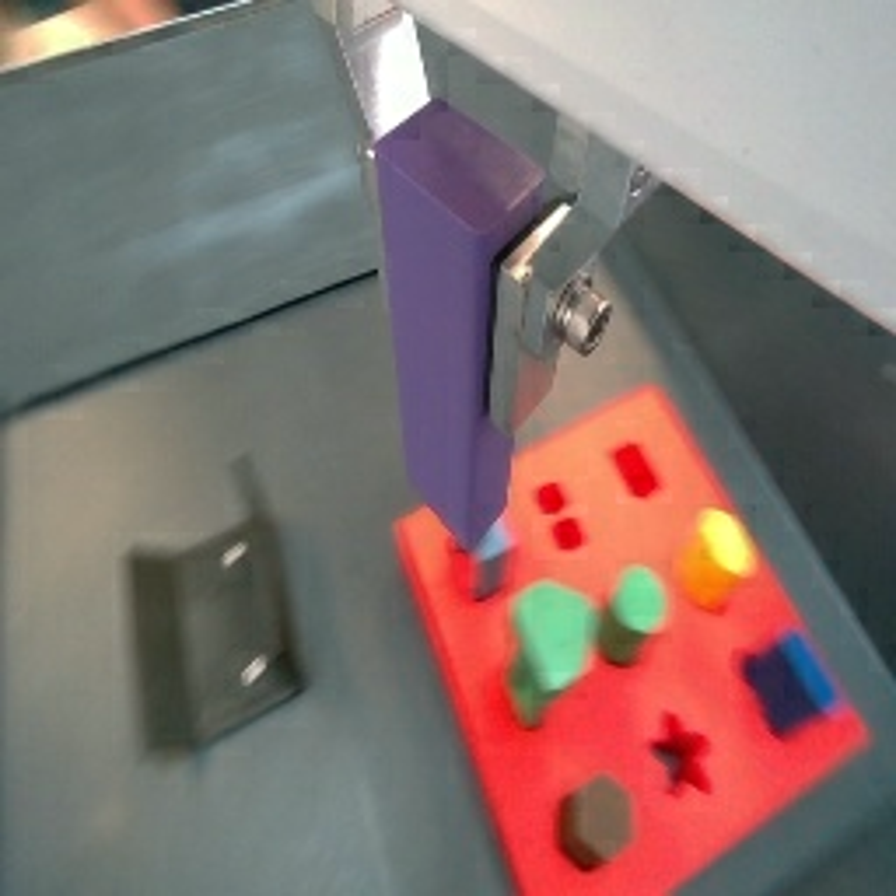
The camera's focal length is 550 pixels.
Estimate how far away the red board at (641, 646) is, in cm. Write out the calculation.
Real size ~ 23.0 cm
Opposite edges: (471, 741), (771, 575)
Size in the image = sqrt((771 - 471)**2 + (741 - 575)**2) = 343 px
Distance from the camera = focal length * real size / size in the image = 550 * 23.0 / 343 = 36.9 cm
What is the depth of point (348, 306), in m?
0.56
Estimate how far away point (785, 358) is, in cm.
44.2
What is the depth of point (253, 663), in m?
0.41
